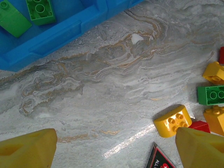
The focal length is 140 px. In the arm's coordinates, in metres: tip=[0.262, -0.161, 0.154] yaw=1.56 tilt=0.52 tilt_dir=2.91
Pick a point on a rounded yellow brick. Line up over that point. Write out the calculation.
Rounded yellow brick: pixel (173, 121)
Going straight down, the gripper lands at: (105, 109)
Gap right in the picture ≈ 0.112 m
Gap up in the picture ≈ -0.018 m
Picture right, in the arm's axes = (cos(yaw), sin(yaw)) = (cos(1.56), sin(1.56)) = (0.011, 1.000)
Picture up, in the arm's axes = (-sin(yaw), cos(yaw)) = (-1.000, 0.011)
Move = gap right · picture right + gap up · picture up = 0.112 · (0.011, 1.000) + (-0.018) · (-1.000, 0.011) = (0.019, 0.112) m
Goal = tip + move = (0.262, -0.161) + (0.019, 0.112) = (0.281, -0.049) m
Distance to move = √(0.019² + 0.112²) = 0.114 m
Already lined up (within 0.02 m)? 0.114 ≥ 0.02, so no
